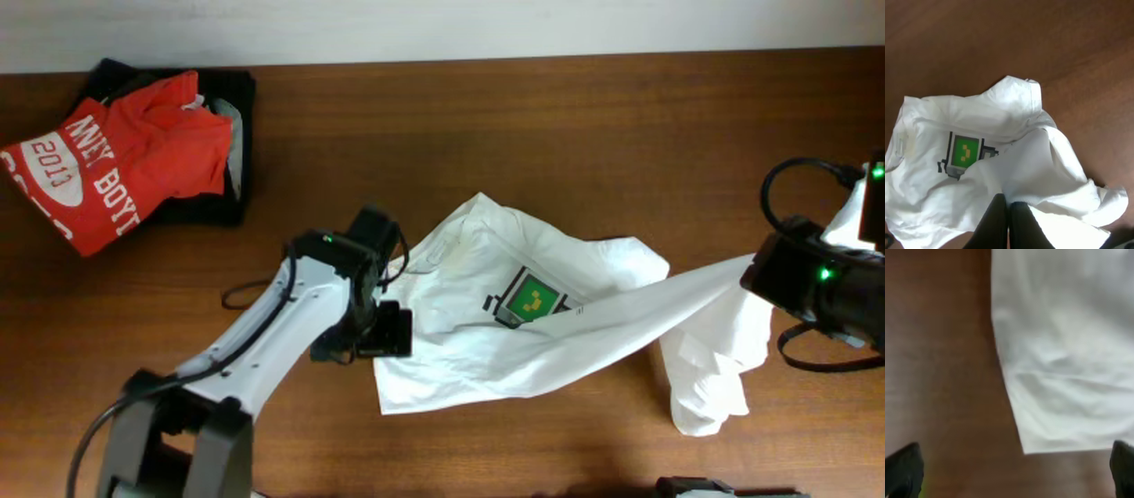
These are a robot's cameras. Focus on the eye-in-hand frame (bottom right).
Is the T-shirt seen at [1107, 353] beyond where the jaws end up after a 130 millimetres advance along their pointing direction? no
Before grasping the T-shirt seen at [1107, 353], what lateral and vertical alignment move is needed? right 58 millimetres; up 21 millimetres
